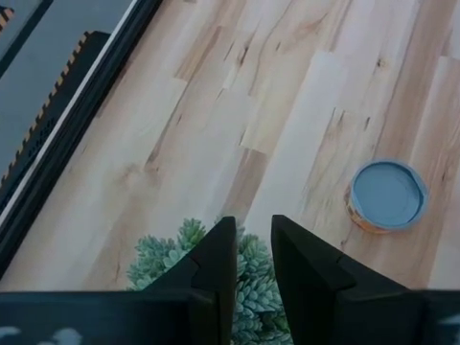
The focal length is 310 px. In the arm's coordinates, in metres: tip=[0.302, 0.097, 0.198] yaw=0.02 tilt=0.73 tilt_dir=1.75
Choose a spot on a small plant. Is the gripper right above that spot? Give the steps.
Small plant: at (254, 293)
Spot straight below the gripper: (262, 260)
Offset right in the image ~ -0.005 m
Offset up in the image ~ -0.020 m
Image right, in the arm's axes = (cos(yaw), sin(yaw)) = (cos(0.02), sin(0.02)) = (1.000, 0.020)
Image up, in the arm's axes = (-sin(yaw), cos(yaw)) = (-0.020, 1.000)
Move = offset right * image right + offset up * image up = -0.005 * (1.000, 0.020) + (-0.020) * (-0.020, 1.000) = (-0.005, -0.020) m
New position = tip + move = (0.302, 0.097) + (-0.005, -0.020) = (0.297, 0.077) m
Distance to move = sqrt((-0.005)**2 + (-0.020)**2) = 0.021 m
Lined up (within 0.02 m)? 0.021 >= 0.02, so no
